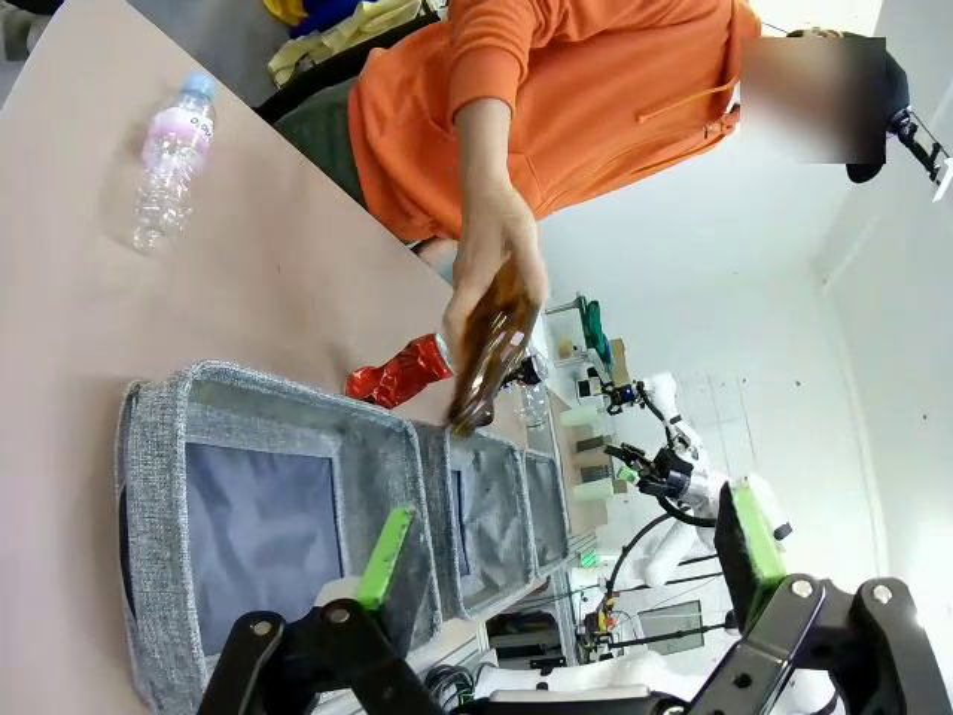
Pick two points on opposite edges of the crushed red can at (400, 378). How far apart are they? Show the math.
Real size ≈ 4.7 cm
Edge pixels: (390, 359), (410, 397)
Size in pixels = sqrt((410 - 390)^2 + (397 - 359)^2) = 43 px
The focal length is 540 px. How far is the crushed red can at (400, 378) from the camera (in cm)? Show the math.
Distance from the camera = focal length * real size / size in pixels = 540 * 4.7 / 43 = 59.0 cm
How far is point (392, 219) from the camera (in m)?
0.810
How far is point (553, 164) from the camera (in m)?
0.716
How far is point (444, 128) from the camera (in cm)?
69.0
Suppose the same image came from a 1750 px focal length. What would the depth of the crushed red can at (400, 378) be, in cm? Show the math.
Distance from the camera = focal length * real size / size in pixels = 1750 * 4.7 / 43 = 191.3 cm
